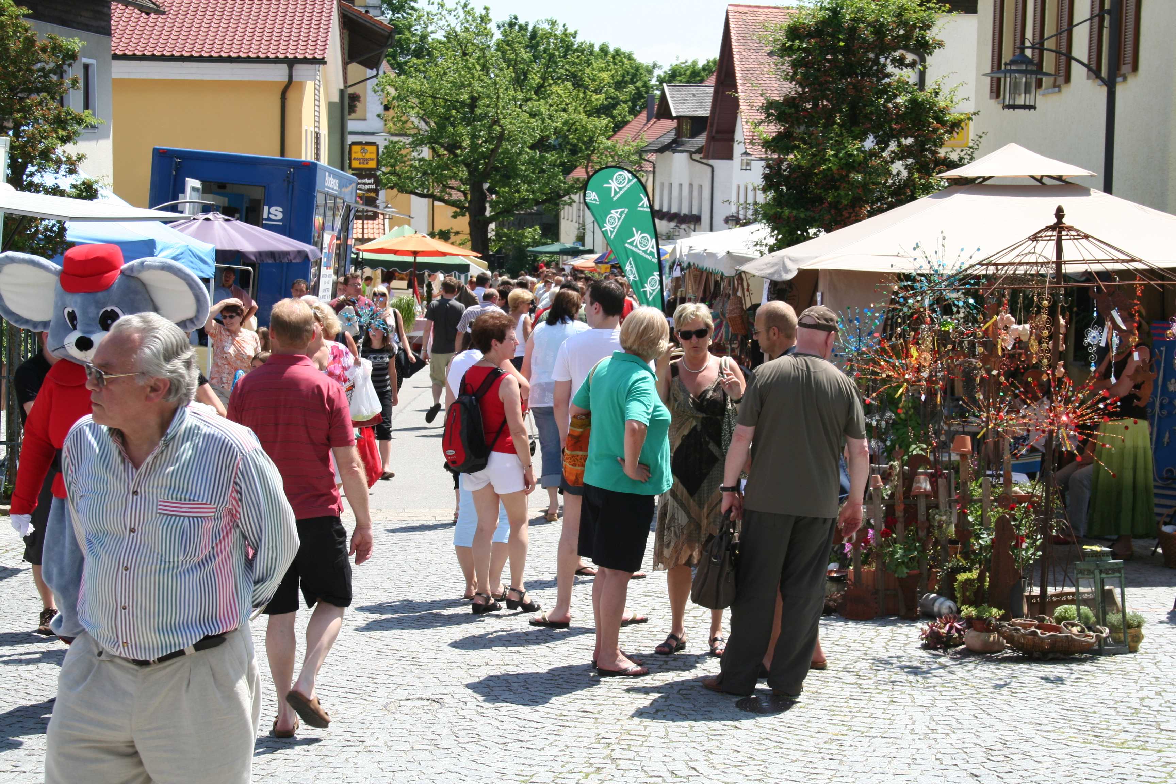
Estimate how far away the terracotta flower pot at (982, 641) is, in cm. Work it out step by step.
Opposite edges: (963, 639), (1005, 644)
Real span ~ 20.5 cm
Apparent span = sqrt((1005 - 963)**2 + (644 - 639)**2) = 42 px
Focal length ~ 1260 px
Distance from the camera = focal length * real span / apparent span = 1260 * 20.5 / 42 = 615.0 cm
